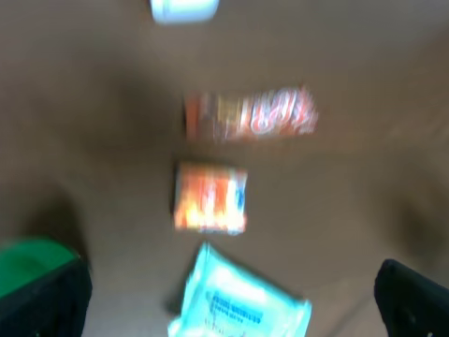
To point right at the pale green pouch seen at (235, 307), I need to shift 0.5 cm to the right and 16.0 cm down.
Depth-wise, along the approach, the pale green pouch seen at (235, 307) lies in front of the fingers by 11.9 cm.
